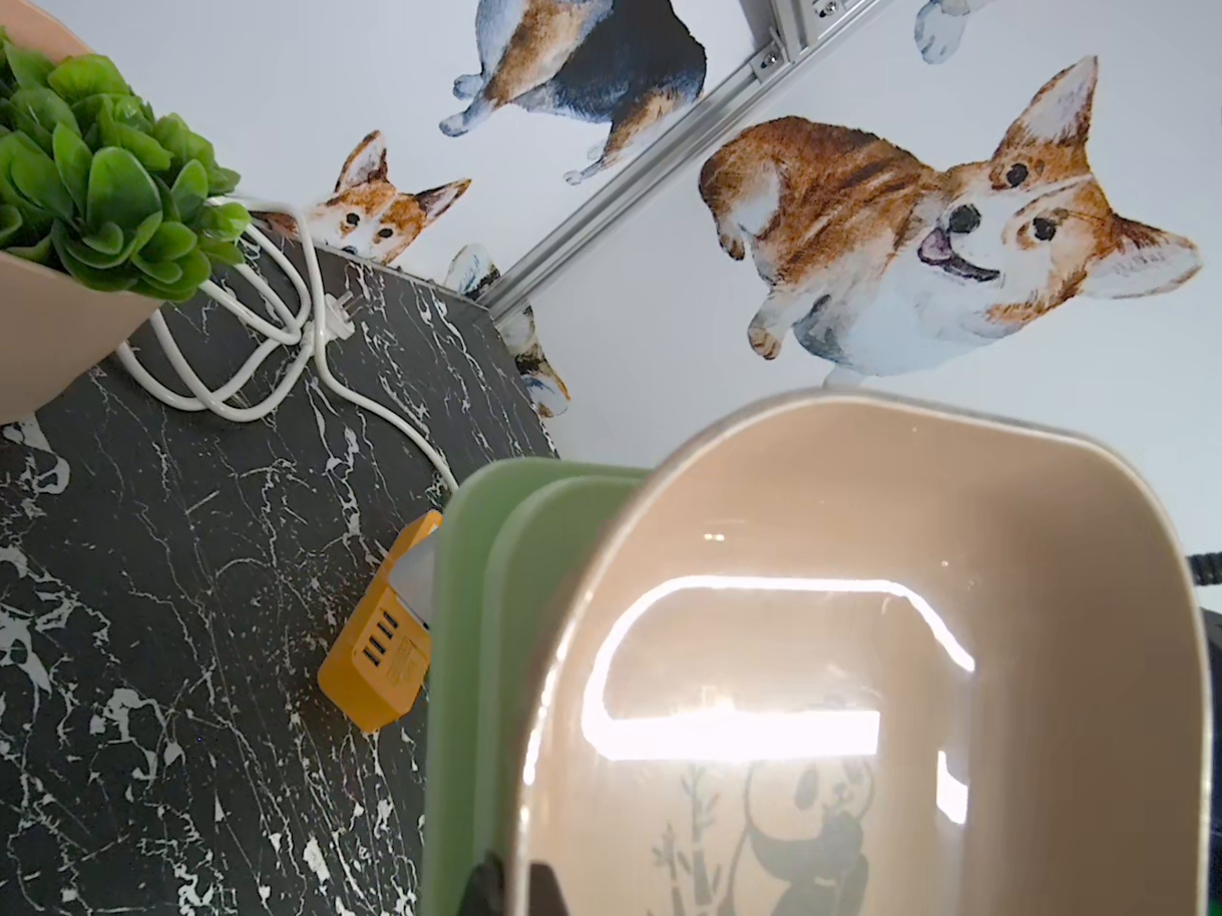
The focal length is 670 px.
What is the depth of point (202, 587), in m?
0.353
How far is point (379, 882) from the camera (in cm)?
35.8
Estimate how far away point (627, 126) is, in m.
0.706
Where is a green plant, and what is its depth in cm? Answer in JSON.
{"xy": [24, 143], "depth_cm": 21.9}
